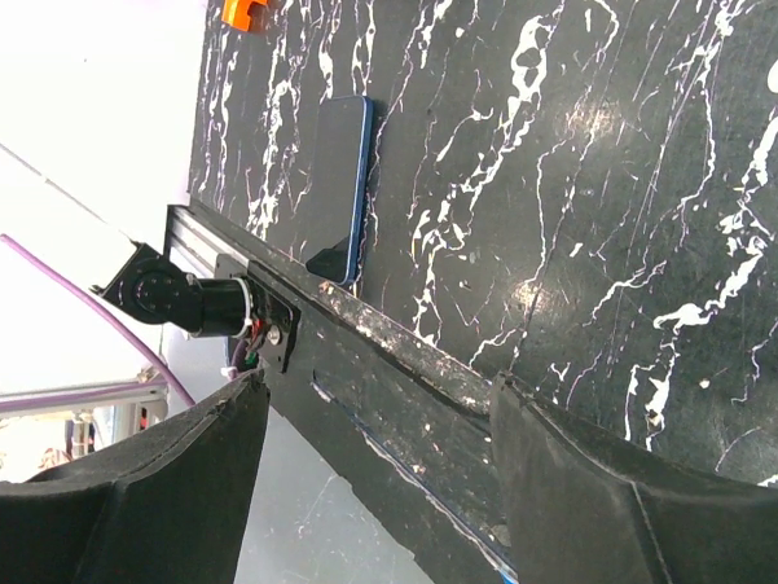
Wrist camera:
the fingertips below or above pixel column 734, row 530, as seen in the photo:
above
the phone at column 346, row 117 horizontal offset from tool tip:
left by 1.1 inches
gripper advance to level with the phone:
11.6 inches
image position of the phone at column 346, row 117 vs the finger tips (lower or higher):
higher
